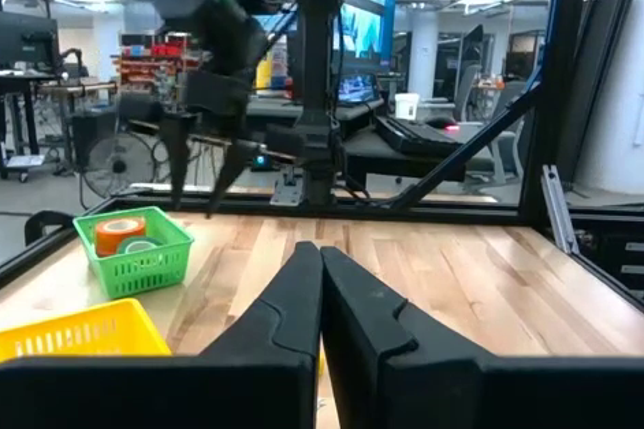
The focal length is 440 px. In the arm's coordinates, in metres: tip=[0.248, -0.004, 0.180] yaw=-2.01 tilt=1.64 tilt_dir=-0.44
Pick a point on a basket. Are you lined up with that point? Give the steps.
Basket: pixel (133, 272)
Going straight down, the gripper lands: below the picture
Error right in the picture ≈ -0.165 m
Error up in the picture ≈ 0.328 m
Picture right, in the arm's axes = (cos(yaw), sin(yaw)) = (cos(-2.01), sin(-2.01)) = (-0.425, -0.905)
Picture up, in the arm's axes = (-sin(yaw), cos(yaw)) = (0.905, -0.425)
Move = error right × picture right + error up × picture up = -0.165 × (-0.425, -0.905) + 0.328 × (0.905, -0.425) = (0.367, 0.010) m
Target = tip + move = (0.248, -0.004) + (0.367, 0.010) = (0.615, 0.006) m
Length of the move = √(0.367² + 0.010²) = 0.367 m
Lined up (within 0.02 m)? 0.367 ≥ 0.02, so no
